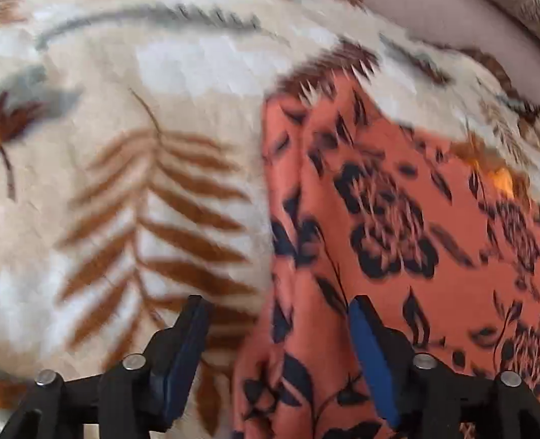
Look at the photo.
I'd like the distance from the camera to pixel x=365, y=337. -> around 0.096 metres
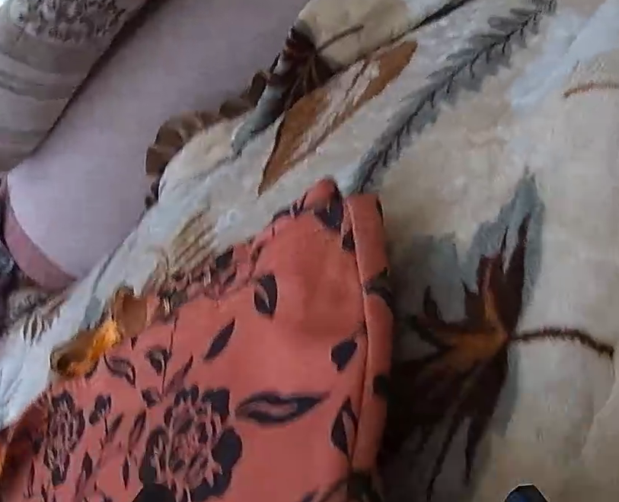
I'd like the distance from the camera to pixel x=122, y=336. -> around 0.328 metres
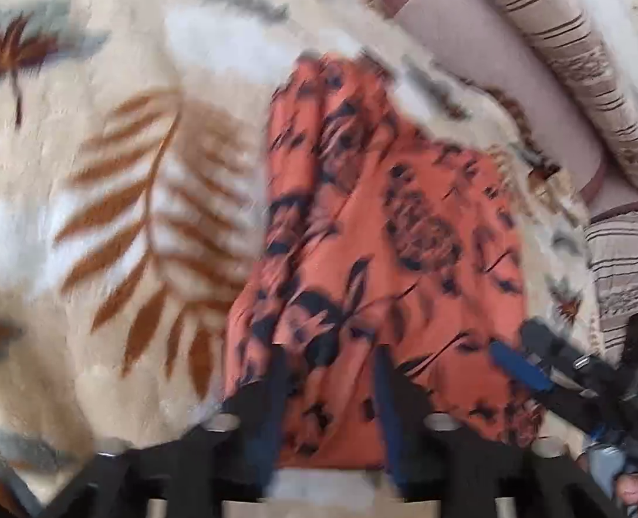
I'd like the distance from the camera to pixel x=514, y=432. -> around 0.201 metres
